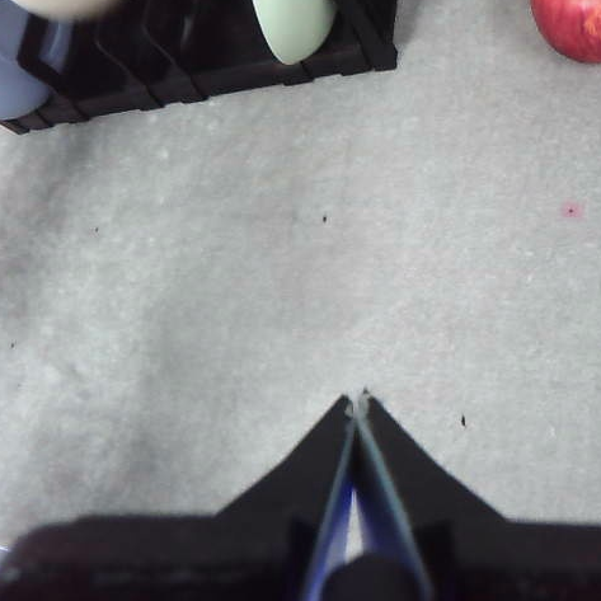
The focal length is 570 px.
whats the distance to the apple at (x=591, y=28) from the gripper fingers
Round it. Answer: 0.26 m.
